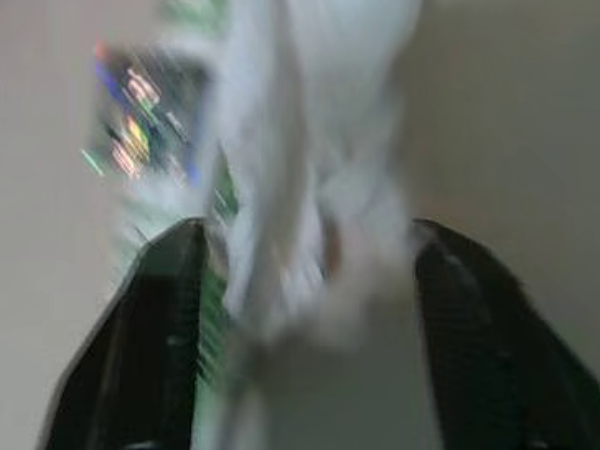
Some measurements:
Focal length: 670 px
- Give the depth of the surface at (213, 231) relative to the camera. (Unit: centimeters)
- 11 cm
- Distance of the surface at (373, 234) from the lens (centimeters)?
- 12 cm
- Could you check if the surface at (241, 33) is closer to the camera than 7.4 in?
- yep
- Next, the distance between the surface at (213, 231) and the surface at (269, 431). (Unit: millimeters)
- 42 mm
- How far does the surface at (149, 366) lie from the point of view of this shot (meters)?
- 0.08 m
